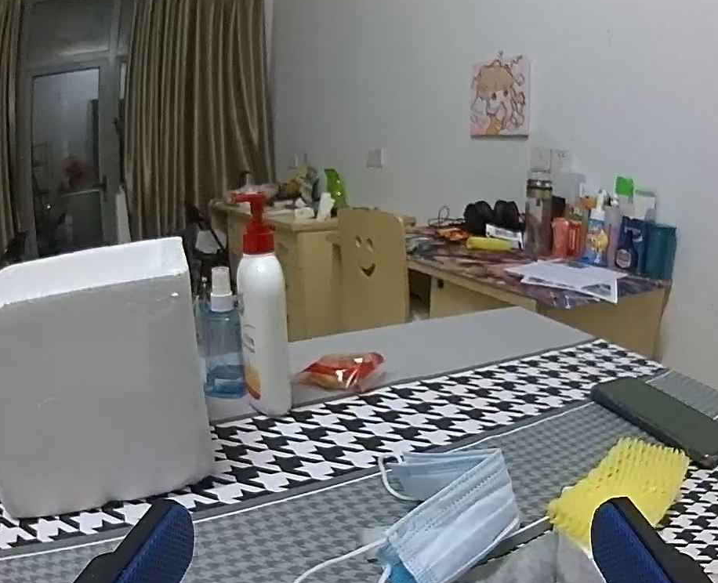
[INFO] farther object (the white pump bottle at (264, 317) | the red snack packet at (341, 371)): the red snack packet
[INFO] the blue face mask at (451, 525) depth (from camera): 22.5 centimetres
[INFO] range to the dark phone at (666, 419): 37.9 centimetres
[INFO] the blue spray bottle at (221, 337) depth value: 45.3 centimetres
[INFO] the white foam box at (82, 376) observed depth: 26.4 centimetres
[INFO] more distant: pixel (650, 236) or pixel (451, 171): pixel (451, 171)
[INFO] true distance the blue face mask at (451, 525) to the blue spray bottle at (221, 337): 30.1 centimetres
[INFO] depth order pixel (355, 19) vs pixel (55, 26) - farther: pixel (55, 26)
